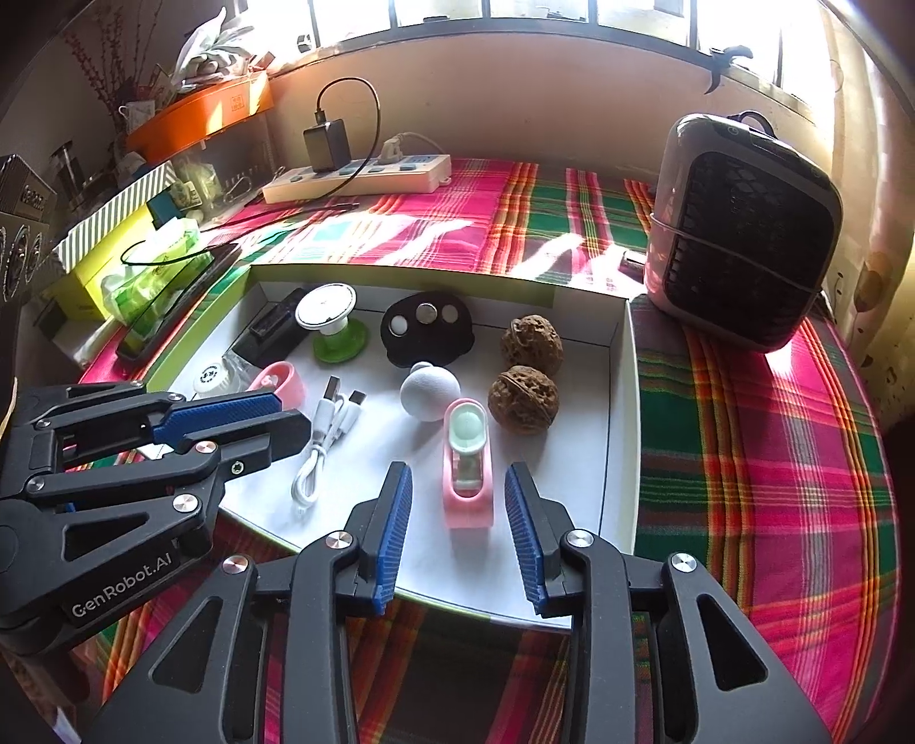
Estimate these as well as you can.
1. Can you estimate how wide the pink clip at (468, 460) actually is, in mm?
17mm
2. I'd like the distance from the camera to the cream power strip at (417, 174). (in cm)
31.9cm
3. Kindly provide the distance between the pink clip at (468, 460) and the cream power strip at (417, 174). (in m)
0.316m
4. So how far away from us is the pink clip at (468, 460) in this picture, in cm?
12.5cm
